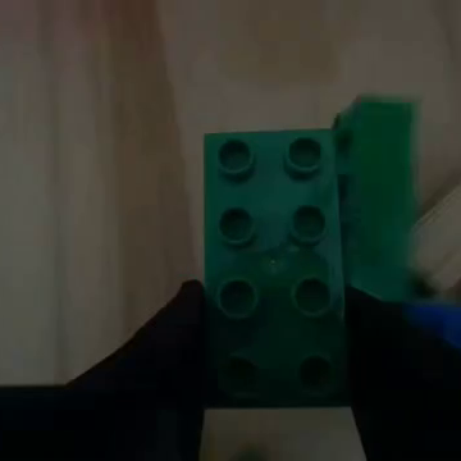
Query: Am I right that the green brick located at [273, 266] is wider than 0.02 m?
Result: Yep
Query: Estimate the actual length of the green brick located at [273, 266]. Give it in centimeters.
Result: ~6 cm
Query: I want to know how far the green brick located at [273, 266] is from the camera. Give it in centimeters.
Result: ~9 cm
